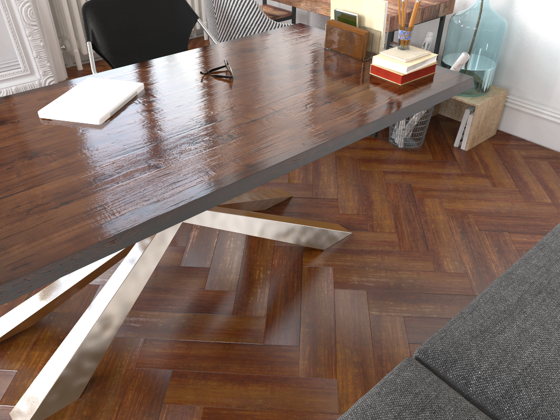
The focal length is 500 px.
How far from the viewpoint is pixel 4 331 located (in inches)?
71.4

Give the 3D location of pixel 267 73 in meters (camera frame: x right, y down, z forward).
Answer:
(-0.05, -0.54, 2.00)

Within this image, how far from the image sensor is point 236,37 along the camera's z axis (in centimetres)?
302

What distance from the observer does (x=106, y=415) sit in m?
1.60

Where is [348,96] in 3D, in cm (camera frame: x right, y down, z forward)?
(25, -41, 182)

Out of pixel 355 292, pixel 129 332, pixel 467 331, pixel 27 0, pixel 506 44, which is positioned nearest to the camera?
pixel 467 331

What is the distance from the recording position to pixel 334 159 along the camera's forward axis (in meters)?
2.95

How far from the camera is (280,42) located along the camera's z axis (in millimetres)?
2322

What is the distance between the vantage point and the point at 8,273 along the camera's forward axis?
41.1 inches

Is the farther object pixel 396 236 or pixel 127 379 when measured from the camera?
pixel 396 236

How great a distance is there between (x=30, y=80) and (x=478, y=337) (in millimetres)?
3488

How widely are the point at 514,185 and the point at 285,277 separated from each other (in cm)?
146

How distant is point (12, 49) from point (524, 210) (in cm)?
354

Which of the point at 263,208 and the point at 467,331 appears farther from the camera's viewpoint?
the point at 263,208

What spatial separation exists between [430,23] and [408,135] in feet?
2.97

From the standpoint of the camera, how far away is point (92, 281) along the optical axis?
2.10 m

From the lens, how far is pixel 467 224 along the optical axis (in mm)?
2439

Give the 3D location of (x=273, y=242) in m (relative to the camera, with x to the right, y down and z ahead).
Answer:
(-0.03, 0.15, 2.32)

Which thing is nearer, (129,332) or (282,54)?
(129,332)

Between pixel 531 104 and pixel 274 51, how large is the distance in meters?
1.79

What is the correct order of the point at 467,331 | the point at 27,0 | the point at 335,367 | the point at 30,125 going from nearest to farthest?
1. the point at 467,331
2. the point at 30,125
3. the point at 335,367
4. the point at 27,0

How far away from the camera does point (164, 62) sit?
2093 mm

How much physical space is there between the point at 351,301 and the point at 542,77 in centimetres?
197
